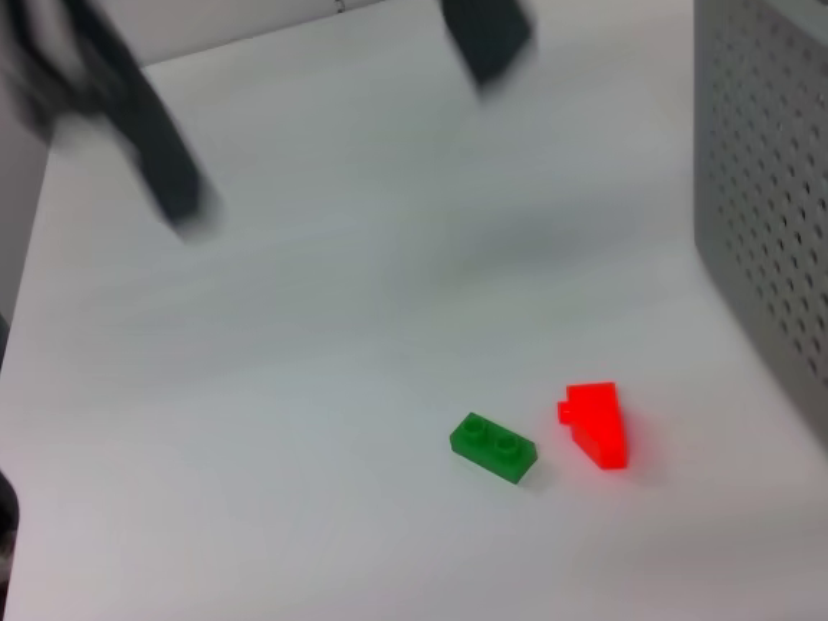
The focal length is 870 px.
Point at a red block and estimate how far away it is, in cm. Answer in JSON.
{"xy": [600, 427], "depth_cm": 33.0}
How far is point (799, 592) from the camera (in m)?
0.281
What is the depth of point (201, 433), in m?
0.391
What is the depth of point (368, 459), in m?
0.360
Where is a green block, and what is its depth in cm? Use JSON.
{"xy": [492, 444], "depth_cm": 34.0}
